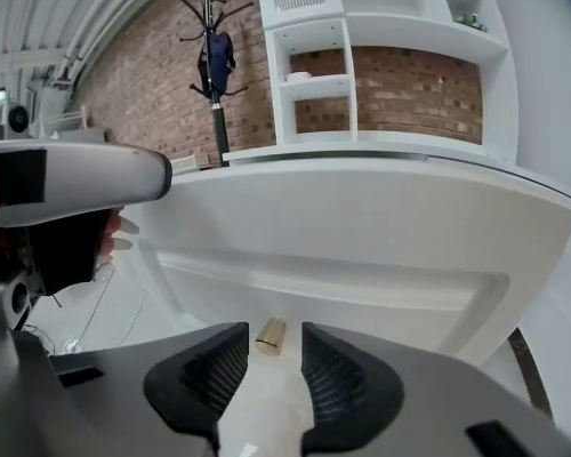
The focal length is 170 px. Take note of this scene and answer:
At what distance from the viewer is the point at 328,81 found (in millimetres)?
524

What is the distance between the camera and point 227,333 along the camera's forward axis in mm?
84

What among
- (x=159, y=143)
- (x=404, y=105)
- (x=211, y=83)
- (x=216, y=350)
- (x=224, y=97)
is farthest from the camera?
(x=159, y=143)

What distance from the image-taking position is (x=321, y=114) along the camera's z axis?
2.707ft

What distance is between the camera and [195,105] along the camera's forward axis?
0.972 m

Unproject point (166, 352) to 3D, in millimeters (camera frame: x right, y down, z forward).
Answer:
(-51, 53, 54)

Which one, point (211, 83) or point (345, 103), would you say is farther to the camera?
point (345, 103)

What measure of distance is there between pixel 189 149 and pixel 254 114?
0.586 metres

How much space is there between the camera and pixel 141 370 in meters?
0.038

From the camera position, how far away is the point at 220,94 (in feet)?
2.074

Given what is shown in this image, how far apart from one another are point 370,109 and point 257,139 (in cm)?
64.6

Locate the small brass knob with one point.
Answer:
(270, 336)

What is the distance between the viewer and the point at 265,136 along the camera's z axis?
957 mm

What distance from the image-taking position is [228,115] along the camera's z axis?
3.127 ft

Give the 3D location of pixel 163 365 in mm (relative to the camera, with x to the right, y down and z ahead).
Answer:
(-46, 52, 46)

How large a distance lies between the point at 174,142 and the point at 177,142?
0.043 m

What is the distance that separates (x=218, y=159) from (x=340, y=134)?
2.625ft
